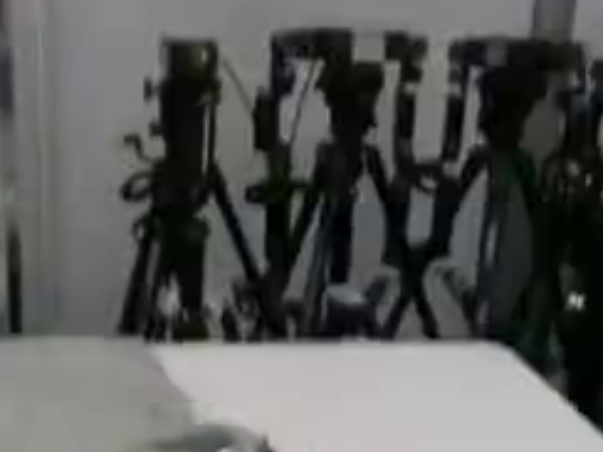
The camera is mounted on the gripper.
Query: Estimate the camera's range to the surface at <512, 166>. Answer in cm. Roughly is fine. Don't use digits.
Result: One hundred forty centimetres.
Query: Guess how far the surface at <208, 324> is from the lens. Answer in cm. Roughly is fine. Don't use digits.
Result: One hundred twenty-three centimetres.
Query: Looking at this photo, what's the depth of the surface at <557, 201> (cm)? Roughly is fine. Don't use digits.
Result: One hundred forty centimetres.
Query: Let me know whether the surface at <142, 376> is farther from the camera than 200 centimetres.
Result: No.
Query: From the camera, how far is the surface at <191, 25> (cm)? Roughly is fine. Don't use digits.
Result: One hundred sixty-four centimetres.
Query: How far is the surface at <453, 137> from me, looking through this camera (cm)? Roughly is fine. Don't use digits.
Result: One hundred fifty-five centimetres.
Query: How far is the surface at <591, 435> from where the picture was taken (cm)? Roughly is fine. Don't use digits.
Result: Sixty-two centimetres.
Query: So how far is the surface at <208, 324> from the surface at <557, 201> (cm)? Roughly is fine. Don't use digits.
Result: Sixty-one centimetres.
